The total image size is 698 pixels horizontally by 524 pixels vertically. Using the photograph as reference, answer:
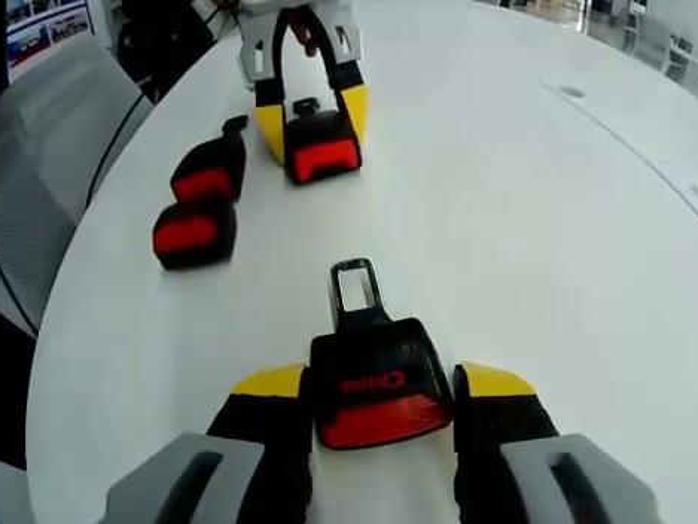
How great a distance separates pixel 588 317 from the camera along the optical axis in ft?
0.422

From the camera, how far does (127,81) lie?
378 mm

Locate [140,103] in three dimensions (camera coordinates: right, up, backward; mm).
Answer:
(-378, 266, -416)

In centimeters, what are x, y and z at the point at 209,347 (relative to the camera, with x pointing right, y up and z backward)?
(-7.4, -4.7, -15.2)

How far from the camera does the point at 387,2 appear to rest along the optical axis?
1.055 m

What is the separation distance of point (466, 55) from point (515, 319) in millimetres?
458

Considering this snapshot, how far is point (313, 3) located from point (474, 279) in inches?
9.16

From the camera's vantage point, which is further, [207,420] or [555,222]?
[555,222]

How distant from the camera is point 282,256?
7.26 inches

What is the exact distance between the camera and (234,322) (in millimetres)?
160

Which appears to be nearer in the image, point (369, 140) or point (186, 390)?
point (186, 390)

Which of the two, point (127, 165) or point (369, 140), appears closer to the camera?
point (369, 140)

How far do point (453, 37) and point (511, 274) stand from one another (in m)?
0.584

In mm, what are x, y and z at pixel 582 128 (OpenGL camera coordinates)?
(242, 133, -239)

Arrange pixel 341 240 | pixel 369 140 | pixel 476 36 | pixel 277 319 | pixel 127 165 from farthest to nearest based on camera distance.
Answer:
pixel 476 36 > pixel 127 165 > pixel 369 140 > pixel 341 240 > pixel 277 319

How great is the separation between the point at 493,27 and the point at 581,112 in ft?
1.779

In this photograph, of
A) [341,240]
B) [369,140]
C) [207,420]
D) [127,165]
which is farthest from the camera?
[127,165]

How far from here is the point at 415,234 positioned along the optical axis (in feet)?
0.595

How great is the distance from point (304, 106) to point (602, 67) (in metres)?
0.616

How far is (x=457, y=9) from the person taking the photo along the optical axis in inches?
32.11

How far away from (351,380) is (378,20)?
924mm

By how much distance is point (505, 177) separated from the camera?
20.3 centimetres

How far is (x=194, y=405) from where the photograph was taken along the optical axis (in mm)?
132
